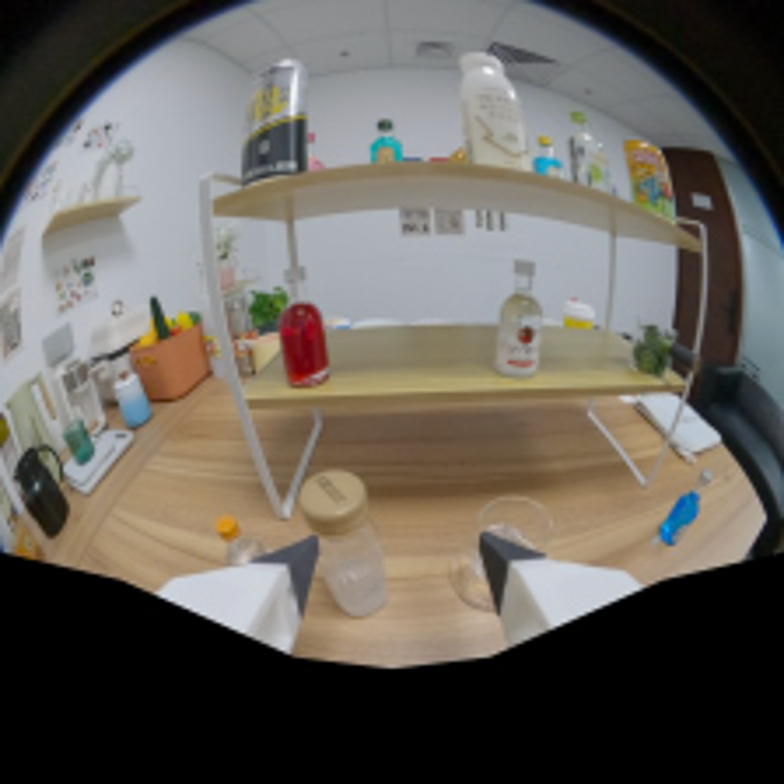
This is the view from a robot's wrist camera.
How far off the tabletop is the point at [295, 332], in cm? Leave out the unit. 20.9
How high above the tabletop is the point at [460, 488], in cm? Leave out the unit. 0.0
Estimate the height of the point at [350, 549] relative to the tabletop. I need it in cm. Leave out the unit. 11.8
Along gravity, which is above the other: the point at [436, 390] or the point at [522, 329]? point at [522, 329]
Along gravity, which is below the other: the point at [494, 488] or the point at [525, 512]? point at [494, 488]
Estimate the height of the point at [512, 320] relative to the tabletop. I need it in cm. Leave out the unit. 21.2
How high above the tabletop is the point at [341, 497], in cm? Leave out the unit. 14.8
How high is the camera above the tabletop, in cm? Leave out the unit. 27.1
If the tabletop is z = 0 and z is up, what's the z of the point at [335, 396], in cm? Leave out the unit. 15.9
